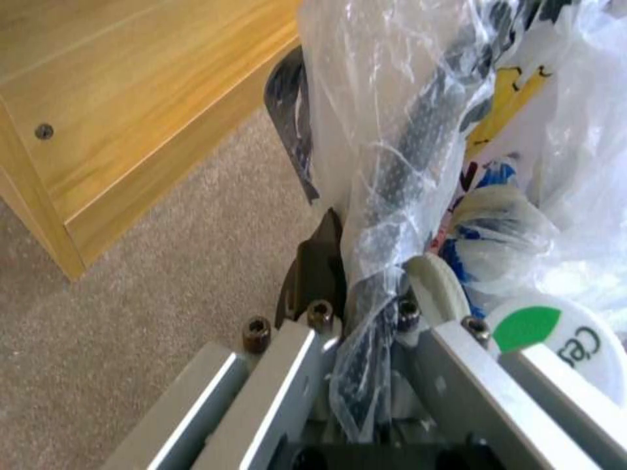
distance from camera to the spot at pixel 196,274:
40.5 centimeters
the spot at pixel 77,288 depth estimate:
35.2 centimeters
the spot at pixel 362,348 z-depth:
10.1 centimeters
